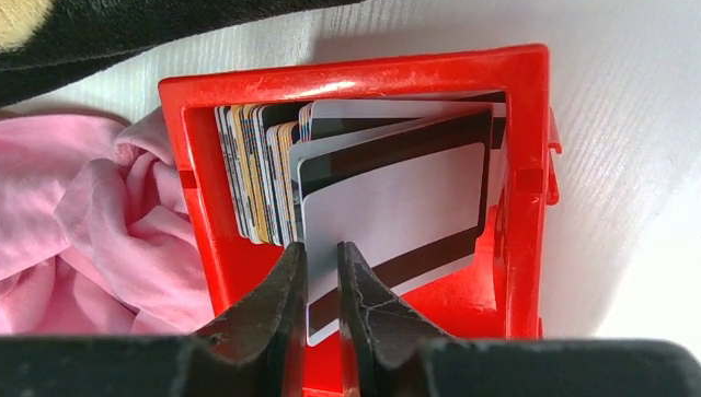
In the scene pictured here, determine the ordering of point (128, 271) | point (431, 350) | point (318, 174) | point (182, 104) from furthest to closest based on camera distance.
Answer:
point (128, 271) → point (182, 104) → point (318, 174) → point (431, 350)

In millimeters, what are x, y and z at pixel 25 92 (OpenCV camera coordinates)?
(-142, -46, 198)

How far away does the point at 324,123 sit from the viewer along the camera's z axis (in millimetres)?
138

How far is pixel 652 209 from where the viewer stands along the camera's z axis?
0.20 m

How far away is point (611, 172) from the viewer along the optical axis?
19.6 cm

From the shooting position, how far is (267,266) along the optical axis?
0.19 meters

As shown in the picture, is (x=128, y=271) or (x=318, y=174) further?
(x=128, y=271)

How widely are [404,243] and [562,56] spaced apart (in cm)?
9.9

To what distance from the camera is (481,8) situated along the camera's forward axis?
0.19 meters

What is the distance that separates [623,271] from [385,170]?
133 millimetres

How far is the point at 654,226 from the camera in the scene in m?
0.20

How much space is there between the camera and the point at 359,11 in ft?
0.66

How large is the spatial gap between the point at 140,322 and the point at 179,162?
0.13 meters

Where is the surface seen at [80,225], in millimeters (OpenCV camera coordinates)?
(-129, 13, 219)

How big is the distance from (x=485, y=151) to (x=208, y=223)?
3.95 inches

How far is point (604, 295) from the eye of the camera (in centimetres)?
21.7

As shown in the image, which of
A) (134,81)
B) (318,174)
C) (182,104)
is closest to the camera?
(318,174)

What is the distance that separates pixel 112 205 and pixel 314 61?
0.11m

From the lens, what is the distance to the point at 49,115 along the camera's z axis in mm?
268

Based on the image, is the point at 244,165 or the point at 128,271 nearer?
the point at 244,165

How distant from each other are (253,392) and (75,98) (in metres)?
0.28

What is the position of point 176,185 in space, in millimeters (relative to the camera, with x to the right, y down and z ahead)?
(-76, -6, 204)

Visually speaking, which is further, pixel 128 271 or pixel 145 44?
pixel 128 271
